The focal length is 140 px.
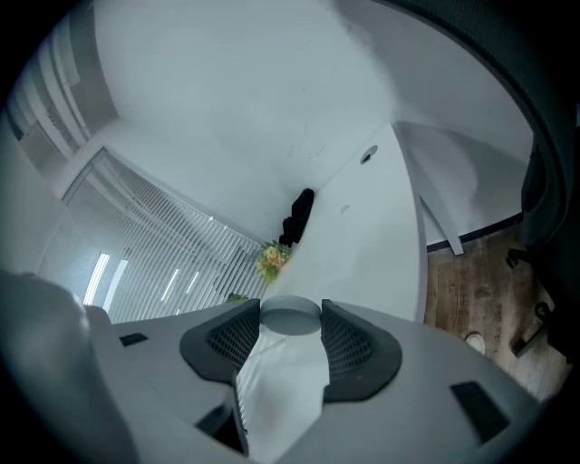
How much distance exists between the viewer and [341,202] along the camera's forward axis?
34.4 centimetres

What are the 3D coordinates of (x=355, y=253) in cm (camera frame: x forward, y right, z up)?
(20.2, 10.1, -3.1)

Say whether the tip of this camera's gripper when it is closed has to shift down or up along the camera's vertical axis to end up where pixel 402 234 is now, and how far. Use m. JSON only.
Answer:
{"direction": "up", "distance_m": 0.052}

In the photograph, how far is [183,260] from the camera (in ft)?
1.778

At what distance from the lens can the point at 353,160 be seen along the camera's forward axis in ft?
1.305

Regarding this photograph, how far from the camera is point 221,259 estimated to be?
2.015ft

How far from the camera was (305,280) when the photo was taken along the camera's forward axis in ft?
1.004

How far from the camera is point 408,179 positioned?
0.158 m

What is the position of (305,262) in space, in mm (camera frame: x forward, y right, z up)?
(362, 40, -77)

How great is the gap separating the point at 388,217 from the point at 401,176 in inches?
3.00

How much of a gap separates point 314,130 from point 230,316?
530mm

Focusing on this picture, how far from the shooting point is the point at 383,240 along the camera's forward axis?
16.1 cm

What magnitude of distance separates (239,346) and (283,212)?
70.3 cm

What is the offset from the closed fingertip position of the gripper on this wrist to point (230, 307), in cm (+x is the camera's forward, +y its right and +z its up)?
(-2.3, -3.5, 0.2)

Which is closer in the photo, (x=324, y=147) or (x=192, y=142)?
(x=324, y=147)

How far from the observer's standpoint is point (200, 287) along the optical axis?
1.756 feet

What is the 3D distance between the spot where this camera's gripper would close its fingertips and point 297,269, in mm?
285

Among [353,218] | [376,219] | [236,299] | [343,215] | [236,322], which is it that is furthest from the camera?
[236,299]

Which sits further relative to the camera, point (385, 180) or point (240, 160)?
point (240, 160)

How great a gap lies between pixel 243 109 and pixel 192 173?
0.461m

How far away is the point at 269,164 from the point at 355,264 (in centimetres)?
58.7

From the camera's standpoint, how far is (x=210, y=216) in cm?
61.6

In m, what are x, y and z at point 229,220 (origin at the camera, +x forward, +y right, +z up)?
(0.640, -0.301, 0.063)

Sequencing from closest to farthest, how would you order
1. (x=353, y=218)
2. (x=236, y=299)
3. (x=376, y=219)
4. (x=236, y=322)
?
(x=236, y=322) → (x=376, y=219) → (x=353, y=218) → (x=236, y=299)

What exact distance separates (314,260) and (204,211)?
0.590 meters

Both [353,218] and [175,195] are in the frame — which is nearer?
[353,218]

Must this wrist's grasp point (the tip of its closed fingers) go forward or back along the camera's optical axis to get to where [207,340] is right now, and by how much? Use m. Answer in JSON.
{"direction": "back", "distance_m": 0.056}
